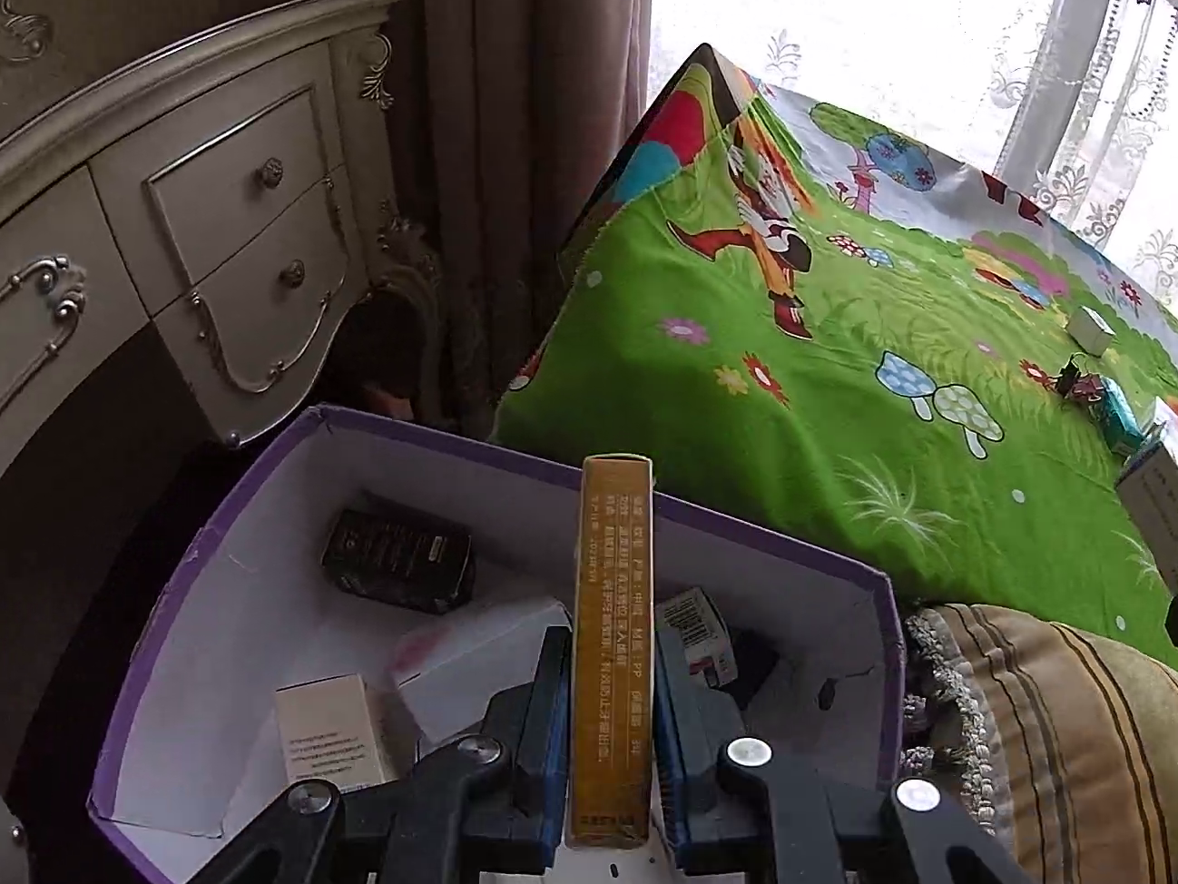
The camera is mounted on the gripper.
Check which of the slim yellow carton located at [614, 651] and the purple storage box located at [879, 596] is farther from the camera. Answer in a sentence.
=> Measured from the camera, the farther of the slim yellow carton located at [614, 651] and the purple storage box located at [879, 596] is the purple storage box.
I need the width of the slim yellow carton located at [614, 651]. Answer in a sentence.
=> Measured across, the slim yellow carton located at [614, 651] comes to 15 mm.
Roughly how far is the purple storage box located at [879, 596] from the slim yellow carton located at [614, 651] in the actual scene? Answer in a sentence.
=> The actual distance between the purple storage box located at [879, 596] and the slim yellow carton located at [614, 651] is close to 174 mm.
